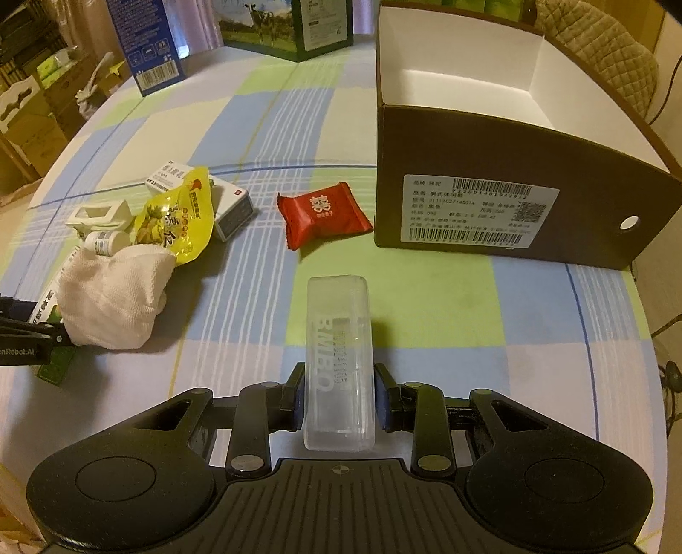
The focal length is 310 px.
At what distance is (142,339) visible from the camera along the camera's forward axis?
0.185 m

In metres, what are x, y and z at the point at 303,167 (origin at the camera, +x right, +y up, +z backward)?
(-0.035, 0.121, -0.285)

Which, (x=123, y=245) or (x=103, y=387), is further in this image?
(x=123, y=245)

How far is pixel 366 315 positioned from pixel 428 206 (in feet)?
0.315

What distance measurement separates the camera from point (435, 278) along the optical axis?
0.220m

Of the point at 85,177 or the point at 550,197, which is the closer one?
the point at 550,197

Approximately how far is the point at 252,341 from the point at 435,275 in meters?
0.134

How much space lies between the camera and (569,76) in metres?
0.247

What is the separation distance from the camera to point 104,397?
0.185 m

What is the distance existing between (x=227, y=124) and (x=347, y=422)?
367mm

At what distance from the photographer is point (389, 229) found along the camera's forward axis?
215 mm

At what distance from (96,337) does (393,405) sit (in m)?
0.213

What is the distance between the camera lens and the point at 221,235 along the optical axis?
0.239m

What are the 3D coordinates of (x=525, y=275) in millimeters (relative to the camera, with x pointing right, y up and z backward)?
(143, 15, -217)

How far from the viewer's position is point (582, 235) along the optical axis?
187 mm

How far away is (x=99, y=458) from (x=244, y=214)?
9.01 inches

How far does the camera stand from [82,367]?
0.643 ft

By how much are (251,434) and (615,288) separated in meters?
0.302

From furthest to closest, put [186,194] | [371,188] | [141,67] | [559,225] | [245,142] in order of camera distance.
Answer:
[141,67] > [245,142] > [371,188] > [186,194] > [559,225]

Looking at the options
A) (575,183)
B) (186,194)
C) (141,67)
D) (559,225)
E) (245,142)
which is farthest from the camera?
(141,67)

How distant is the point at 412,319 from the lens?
0.678 ft

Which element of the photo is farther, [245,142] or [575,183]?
[245,142]

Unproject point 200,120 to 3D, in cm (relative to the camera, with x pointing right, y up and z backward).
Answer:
(-18.5, 23.2, -34.8)
